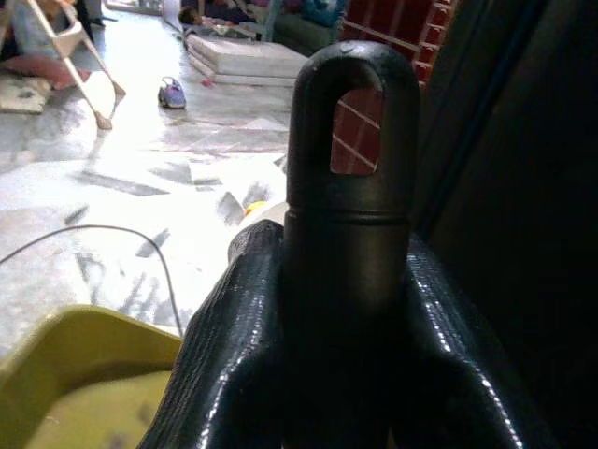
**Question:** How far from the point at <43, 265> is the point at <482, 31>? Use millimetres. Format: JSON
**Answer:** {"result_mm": 1102}

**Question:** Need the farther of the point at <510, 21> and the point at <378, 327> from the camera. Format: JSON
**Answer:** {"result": "point at <510, 21>"}

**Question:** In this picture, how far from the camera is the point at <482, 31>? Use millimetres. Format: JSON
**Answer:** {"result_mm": 396}

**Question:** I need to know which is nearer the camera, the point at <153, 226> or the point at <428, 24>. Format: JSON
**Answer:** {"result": "point at <428, 24>"}

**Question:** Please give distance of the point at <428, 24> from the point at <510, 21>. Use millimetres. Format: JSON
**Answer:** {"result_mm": 81}

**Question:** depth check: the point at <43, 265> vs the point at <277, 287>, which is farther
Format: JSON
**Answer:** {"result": "point at <43, 265>"}

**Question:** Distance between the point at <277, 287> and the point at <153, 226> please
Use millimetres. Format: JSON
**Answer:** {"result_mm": 1252}

